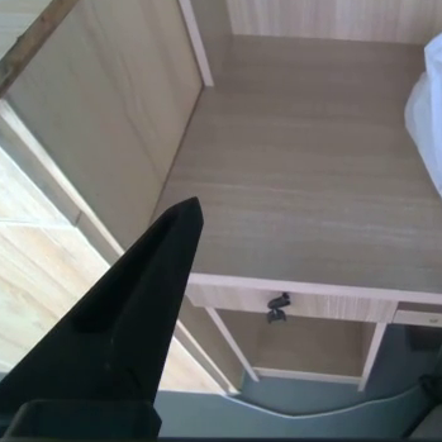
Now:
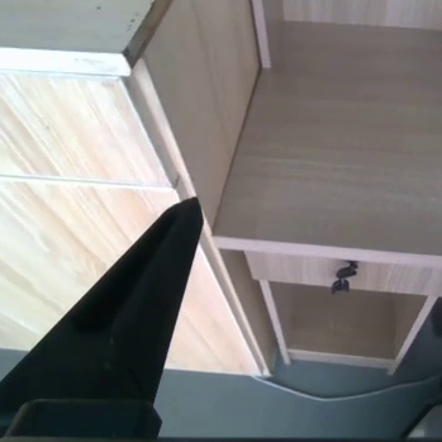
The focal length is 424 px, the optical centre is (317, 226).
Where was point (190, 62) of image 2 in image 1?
[87, 93]
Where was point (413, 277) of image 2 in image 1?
[353, 307]
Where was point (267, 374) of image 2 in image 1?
[235, 391]
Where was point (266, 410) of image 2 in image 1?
[233, 430]
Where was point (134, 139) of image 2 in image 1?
[16, 180]
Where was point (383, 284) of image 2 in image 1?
[324, 312]
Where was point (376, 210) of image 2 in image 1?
[309, 238]
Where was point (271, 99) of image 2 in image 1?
[211, 119]
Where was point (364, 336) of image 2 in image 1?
[331, 353]
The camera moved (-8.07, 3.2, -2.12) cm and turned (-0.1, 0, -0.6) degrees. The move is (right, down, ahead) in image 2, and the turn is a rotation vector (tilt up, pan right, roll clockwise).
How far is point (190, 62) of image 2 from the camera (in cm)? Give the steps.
In image 1: (87, 93)
Lens distortion: small
With the camera's turn undone = (87, 93) rotated by (0.1, 0, 0.6) degrees = (88, 90)
Parallax in x = 88 - 190 = -102 px
Pixels from centre = 88 - 317 = -229 px
Depth = (focal length * move right - pixels from centre * move ahead) / parallax = (424 * (-8.07) - (-229) * (-2.12)) / (-102) = (-3421.68 - 485.48) / (-102) = -3907.16 / (-102) = 38.3 cm
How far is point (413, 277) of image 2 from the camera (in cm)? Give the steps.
In image 1: (353, 307)
Lens distortion: small
With the camera's turn undone = (353, 307) rotated by (0.1, 0, 0.6) degrees = (352, 307)
Parallax in x = 352 - 413 = -61 px
Pixels from centre = 352 - 317 = 35 px
Depth = (focal length * move right - pixels from centre * move ahead) / parallax = (424 * (-8.07) - 35 * (-2.12)) / (-61) = (-3421.68 - (-74.2)) / (-61) = -3347.48 / (-61) = 54.9 cm
